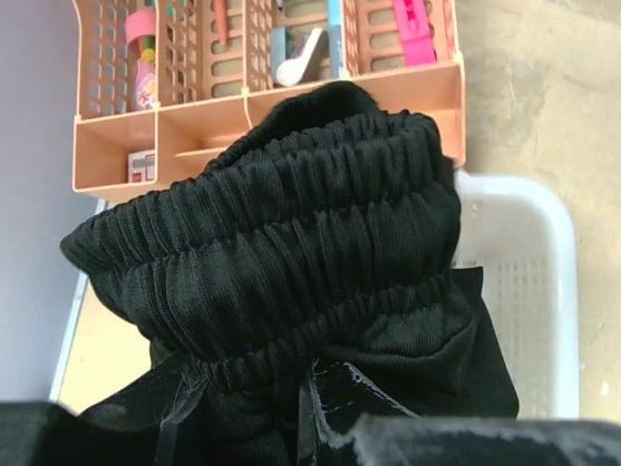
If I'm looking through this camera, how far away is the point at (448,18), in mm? About 390 millimeters.
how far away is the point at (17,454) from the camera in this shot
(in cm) About 3.0 centimeters.
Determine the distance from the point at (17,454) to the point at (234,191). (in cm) About 7.4 centimeters.
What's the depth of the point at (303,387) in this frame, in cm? About 8.4 centimeters.
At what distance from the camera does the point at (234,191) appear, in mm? About 101 millimeters.
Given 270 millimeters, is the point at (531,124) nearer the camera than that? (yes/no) No.
